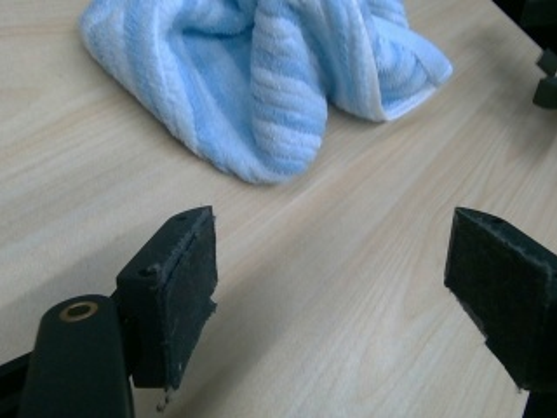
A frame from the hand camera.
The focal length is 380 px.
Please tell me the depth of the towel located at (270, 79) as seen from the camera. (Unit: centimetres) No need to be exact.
roughly 14 cm
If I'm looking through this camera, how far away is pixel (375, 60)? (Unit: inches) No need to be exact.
roughly 7 in
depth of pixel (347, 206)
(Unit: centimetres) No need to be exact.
roughly 18 cm
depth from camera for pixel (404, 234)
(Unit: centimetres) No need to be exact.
roughly 19 cm
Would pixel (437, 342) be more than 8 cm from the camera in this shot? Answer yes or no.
yes
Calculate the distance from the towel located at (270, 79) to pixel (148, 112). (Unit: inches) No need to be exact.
roughly 2 in
